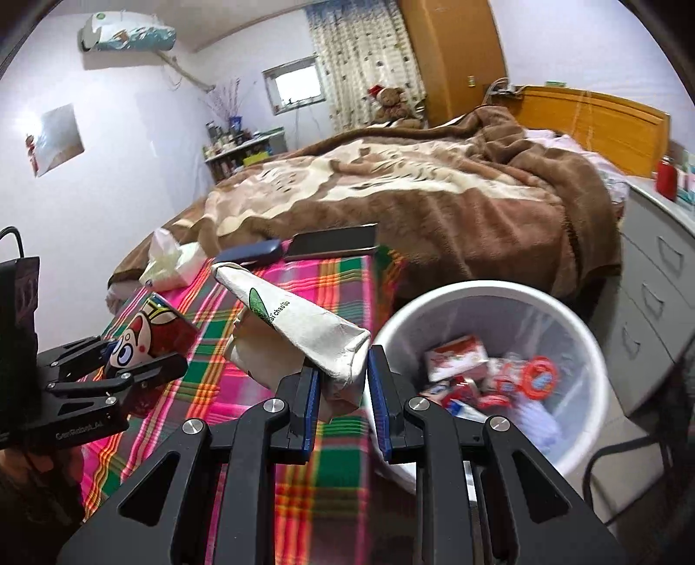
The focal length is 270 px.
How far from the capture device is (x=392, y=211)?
2.013 feet

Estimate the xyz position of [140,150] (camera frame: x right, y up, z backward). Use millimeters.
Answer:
(-1463, 1007, -1345)

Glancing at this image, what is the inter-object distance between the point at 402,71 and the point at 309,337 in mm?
2726

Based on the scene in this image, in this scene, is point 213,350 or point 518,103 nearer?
point 213,350

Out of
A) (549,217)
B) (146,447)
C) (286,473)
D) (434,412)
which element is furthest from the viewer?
(549,217)

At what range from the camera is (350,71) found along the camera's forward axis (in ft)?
6.177

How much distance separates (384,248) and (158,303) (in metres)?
0.388

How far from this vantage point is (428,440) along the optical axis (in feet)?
0.200

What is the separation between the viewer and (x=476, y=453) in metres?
0.061

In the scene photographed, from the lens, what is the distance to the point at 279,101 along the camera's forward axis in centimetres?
218.1

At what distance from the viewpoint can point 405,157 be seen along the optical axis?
39.85 inches

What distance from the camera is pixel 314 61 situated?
6.214 feet

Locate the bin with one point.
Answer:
(582, 334)

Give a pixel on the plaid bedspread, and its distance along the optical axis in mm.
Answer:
(338, 282), 362 mm

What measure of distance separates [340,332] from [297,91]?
9.429ft

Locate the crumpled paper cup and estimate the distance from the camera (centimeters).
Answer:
(299, 331), 10.5 centimeters

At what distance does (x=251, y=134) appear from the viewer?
233.0 cm

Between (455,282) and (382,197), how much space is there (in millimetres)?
272

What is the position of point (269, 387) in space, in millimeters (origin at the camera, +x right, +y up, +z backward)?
(-38, -52, -133)

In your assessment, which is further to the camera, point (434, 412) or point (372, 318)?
point (372, 318)
